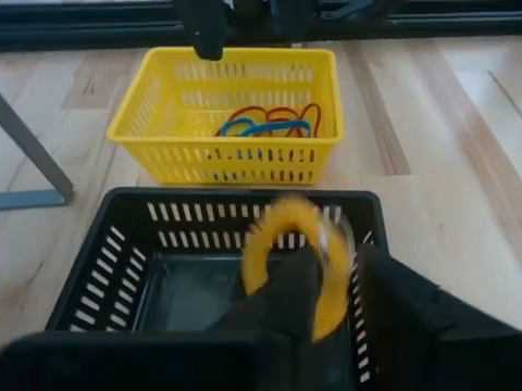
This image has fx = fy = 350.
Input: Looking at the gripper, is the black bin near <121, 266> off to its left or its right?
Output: The black bin near <121, 266>? left.
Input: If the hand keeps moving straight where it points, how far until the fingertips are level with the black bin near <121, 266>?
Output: The black bin near <121, 266> is 0.078 meters ahead.
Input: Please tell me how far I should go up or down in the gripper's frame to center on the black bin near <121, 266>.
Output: You'd move 0.049 meters down.
